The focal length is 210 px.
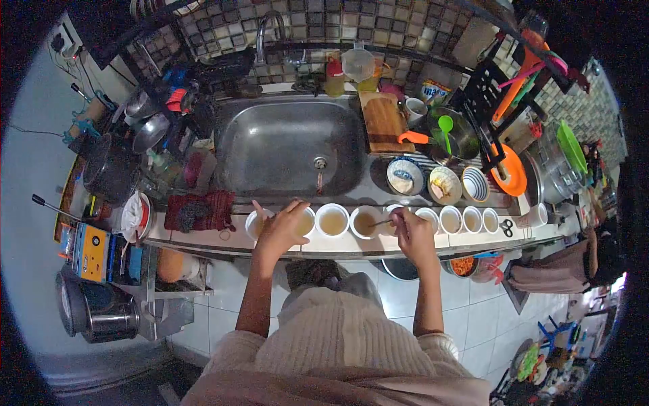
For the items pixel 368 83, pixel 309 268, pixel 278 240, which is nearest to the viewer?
pixel 278 240

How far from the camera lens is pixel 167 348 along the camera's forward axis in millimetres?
782

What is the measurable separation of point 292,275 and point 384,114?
1120 millimetres

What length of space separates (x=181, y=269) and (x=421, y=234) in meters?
1.263

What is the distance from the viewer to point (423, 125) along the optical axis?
1.796 ft

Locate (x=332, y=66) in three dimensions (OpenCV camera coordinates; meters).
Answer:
(0.054, -0.468, 0.568)

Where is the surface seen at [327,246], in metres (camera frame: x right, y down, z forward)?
(0.028, 0.090, 0.499)

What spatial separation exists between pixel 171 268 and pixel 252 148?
824 mm

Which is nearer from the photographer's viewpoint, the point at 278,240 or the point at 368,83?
the point at 278,240

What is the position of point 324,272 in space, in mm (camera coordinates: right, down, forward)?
(55, 417, 1330)

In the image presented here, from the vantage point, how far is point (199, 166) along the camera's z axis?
0.553 metres

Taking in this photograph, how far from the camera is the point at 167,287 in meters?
0.889

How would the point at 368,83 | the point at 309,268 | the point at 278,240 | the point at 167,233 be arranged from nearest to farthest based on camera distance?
the point at 278,240
the point at 167,233
the point at 368,83
the point at 309,268

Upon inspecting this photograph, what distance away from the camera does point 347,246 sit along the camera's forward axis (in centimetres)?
49.5

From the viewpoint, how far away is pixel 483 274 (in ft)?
3.790

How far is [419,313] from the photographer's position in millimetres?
336

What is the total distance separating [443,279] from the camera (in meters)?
1.260

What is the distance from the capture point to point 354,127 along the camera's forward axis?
0.632 metres

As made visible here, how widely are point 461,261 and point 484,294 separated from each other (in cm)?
41.0

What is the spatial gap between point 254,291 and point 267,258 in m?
0.069

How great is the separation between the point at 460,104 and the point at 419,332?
0.710m
